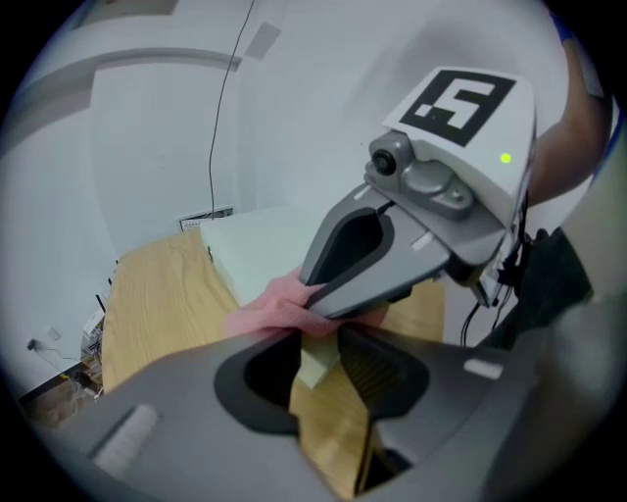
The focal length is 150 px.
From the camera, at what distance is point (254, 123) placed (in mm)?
575

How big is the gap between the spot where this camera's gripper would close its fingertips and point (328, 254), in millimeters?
52

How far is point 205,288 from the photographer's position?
0.650 feet

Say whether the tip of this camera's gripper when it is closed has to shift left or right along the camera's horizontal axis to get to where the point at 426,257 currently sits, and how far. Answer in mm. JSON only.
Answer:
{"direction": "right", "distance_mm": 63}

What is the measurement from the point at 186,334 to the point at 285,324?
15.7 centimetres

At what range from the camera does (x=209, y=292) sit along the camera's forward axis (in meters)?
0.193

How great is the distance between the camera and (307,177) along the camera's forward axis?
51.4cm

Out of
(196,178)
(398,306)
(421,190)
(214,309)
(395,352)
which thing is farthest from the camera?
(196,178)

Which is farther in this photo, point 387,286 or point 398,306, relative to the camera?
point 398,306

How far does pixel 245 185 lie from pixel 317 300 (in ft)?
2.676

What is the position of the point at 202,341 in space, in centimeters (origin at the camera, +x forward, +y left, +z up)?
(13.1, 13.1, -10.5)

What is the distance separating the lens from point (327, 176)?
45.9 centimetres

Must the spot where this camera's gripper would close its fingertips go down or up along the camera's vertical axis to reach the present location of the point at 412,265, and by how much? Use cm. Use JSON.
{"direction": "up", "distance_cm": 4.4}

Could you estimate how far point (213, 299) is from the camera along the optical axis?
0.185 m

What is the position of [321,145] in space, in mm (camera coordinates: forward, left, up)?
(426, -22, 349)

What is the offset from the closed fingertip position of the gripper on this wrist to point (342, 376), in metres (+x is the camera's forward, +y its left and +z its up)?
(0.022, -0.022, -0.083)

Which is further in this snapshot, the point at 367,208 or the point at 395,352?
the point at 367,208

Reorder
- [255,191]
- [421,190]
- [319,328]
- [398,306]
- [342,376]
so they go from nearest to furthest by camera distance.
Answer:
[421,190], [319,328], [342,376], [398,306], [255,191]

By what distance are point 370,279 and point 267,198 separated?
2.418 feet

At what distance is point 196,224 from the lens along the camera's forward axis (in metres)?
0.605

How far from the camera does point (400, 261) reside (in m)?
0.092

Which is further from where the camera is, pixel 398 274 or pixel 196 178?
pixel 196 178

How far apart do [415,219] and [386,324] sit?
15.4 centimetres

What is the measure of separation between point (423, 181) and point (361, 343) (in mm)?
108

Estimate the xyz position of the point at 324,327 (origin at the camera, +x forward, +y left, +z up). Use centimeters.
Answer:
(10.5, -0.7, -5.8)

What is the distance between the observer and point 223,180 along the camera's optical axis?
0.634 m

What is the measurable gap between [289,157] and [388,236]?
0.584m
